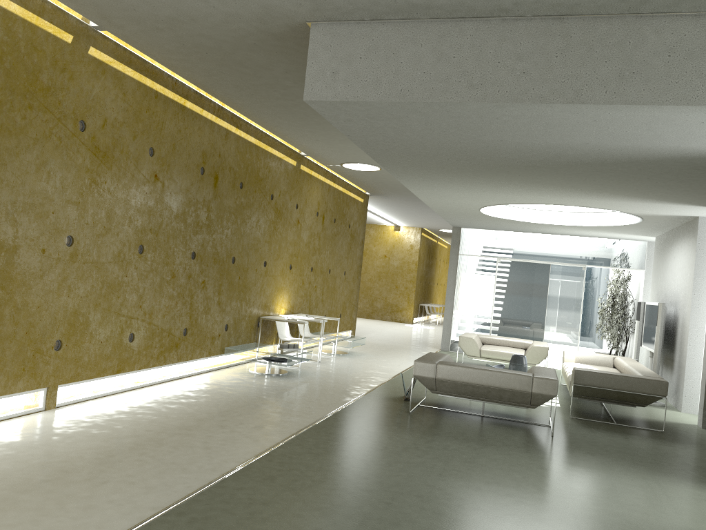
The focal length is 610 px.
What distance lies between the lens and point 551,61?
419 cm

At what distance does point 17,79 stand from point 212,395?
347 cm

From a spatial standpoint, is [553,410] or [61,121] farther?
[553,410]

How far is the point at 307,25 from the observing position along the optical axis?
477 cm

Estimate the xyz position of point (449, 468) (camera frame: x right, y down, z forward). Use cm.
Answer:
(74, 156, 470)

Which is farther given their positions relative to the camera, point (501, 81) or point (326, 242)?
point (326, 242)

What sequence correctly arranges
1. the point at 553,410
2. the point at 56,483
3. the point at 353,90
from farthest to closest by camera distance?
the point at 553,410, the point at 353,90, the point at 56,483

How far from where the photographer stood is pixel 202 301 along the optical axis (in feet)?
24.5

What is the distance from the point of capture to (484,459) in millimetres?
5055

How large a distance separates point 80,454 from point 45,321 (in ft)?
4.64

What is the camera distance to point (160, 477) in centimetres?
389

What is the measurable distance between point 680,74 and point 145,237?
16.2 feet

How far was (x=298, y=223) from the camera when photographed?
10.2m

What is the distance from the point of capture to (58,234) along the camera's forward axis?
202 inches

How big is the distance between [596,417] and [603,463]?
2187 millimetres

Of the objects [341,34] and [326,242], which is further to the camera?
[326,242]

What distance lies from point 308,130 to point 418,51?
396cm

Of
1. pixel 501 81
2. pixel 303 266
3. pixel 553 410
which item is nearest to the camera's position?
pixel 501 81

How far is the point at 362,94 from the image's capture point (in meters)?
4.56

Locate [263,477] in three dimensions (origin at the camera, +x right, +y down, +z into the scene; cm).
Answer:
(-59, 142, 407)

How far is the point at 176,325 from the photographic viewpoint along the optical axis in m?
6.97

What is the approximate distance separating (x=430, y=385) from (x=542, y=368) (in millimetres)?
1331

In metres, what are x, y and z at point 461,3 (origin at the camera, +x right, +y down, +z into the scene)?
(0.73, -1.77, 4.13)
